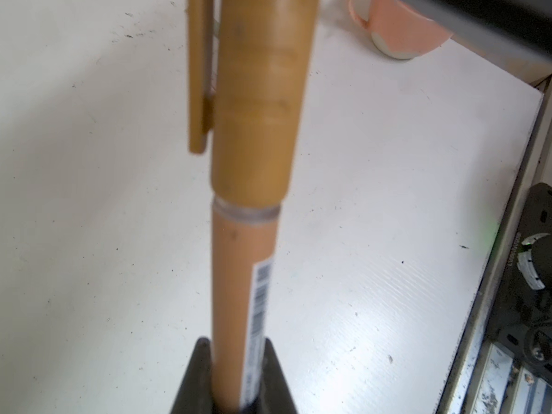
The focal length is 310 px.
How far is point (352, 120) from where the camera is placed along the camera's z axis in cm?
39.2

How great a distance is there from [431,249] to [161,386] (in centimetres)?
29.2

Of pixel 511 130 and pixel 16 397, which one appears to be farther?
pixel 511 130

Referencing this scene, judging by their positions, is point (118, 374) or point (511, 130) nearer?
point (118, 374)

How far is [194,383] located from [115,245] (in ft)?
0.81

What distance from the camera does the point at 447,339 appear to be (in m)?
0.33

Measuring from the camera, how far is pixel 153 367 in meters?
0.26

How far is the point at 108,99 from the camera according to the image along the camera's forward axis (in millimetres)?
329

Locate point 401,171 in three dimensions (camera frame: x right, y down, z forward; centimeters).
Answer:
(14.4, -4.0, 38.3)

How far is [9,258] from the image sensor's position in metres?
0.26

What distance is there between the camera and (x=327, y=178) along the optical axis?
14.08 inches

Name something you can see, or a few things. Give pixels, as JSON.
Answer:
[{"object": "long tan-brown plastic pen", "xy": [234, 282]}]

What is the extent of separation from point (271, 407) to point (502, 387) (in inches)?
13.45

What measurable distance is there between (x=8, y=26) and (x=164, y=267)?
0.36m

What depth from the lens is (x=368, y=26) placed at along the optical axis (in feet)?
1.39

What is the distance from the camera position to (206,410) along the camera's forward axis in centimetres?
6.8

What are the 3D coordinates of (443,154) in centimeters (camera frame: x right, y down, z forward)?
(20.1, -6.2, 40.5)

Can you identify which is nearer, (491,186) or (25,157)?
(25,157)
